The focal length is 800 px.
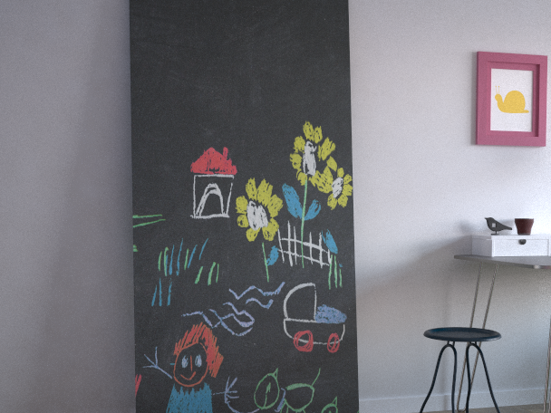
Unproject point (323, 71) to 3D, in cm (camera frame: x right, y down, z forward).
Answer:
(21, -60, 359)

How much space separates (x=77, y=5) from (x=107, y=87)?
1.14ft

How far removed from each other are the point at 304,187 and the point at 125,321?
0.96 m

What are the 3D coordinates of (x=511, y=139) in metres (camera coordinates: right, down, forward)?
(1.14, -0.32, 3.85)

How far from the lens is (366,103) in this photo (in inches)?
146

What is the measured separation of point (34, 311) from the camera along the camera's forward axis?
11.1 feet

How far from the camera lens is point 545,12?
392 centimetres

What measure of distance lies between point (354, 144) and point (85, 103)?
3.91ft

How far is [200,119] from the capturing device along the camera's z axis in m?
3.44

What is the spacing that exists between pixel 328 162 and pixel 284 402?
1062mm

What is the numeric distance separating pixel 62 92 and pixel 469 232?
6.40 ft

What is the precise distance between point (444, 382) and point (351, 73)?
5.02 ft

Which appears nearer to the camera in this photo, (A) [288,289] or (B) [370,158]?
(A) [288,289]

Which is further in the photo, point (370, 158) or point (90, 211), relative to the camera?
point (370, 158)

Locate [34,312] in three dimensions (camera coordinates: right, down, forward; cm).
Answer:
(-100, 44, 338)

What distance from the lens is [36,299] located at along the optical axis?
3.38m

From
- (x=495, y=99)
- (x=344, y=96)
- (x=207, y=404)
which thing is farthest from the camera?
(x=495, y=99)

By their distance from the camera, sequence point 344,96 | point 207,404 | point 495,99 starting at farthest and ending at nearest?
point 495,99
point 344,96
point 207,404

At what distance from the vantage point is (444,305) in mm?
3793

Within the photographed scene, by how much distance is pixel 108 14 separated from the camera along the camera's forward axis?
345cm

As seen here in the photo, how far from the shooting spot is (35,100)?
11.1 ft

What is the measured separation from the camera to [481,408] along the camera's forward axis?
3823 mm

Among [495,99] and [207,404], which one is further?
[495,99]
